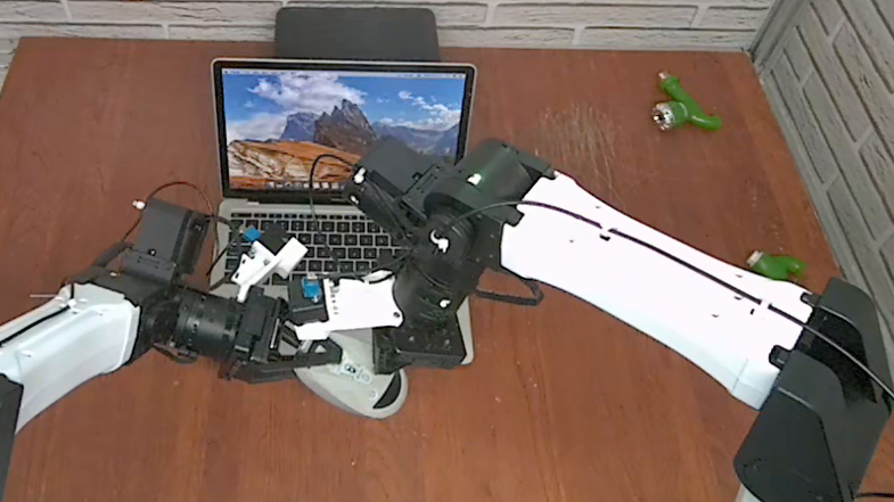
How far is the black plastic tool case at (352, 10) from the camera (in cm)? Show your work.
Opposite edges: (273, 13), (432, 7)
Real span ≈ 23.1 cm
Apparent span = √((432 - 273)² + (13 - 7)²) = 159 px
Focal length ≈ 820 px
Distance = focal length × real span / apparent span = 820 × 23.1 / 159 = 119.1 cm
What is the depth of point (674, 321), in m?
0.49
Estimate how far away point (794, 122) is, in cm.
120.4
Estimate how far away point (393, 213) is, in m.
0.63
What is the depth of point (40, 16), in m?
1.23
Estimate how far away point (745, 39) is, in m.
1.26
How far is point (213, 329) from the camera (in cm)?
74.8
